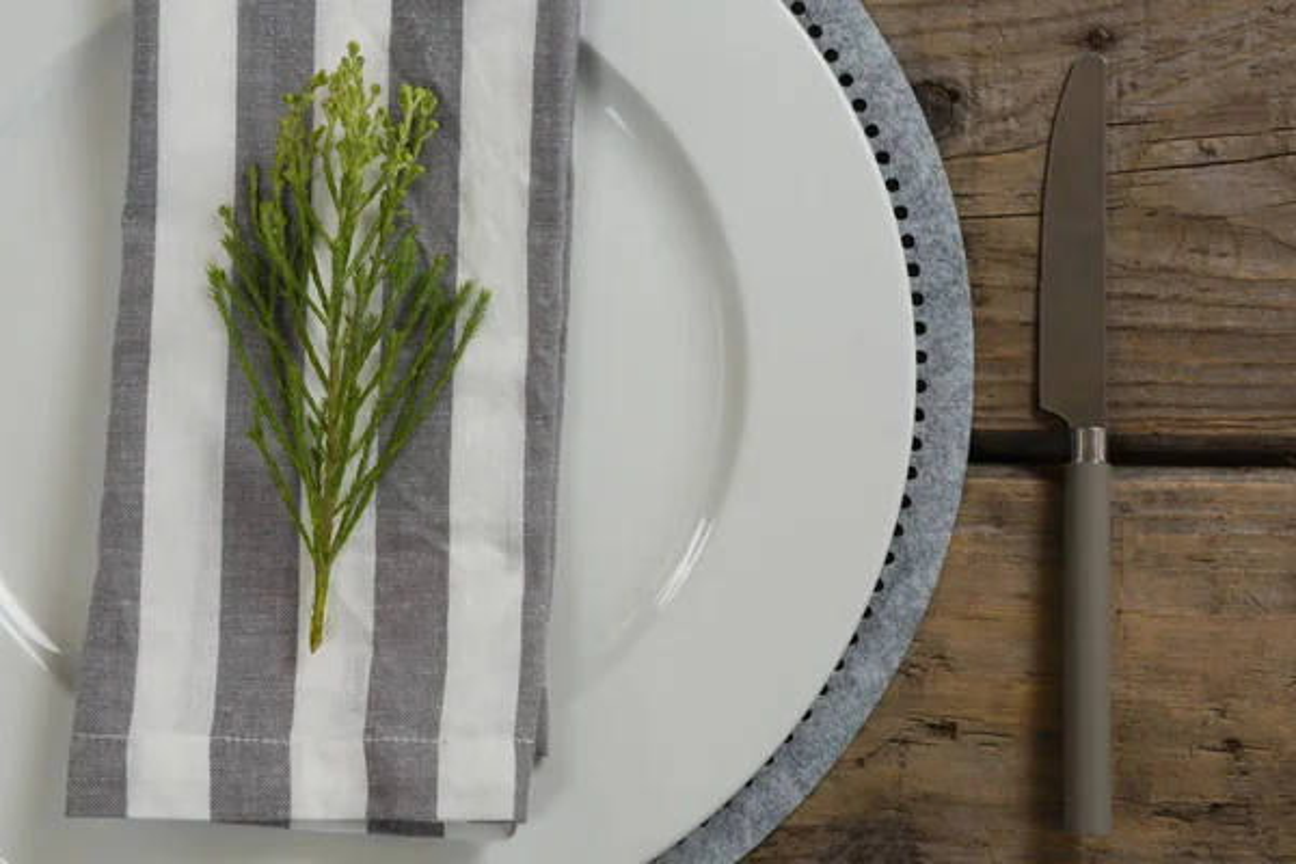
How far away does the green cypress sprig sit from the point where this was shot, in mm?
528 mm
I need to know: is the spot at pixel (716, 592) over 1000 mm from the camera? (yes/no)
no
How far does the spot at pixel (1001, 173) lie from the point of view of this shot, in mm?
579 mm
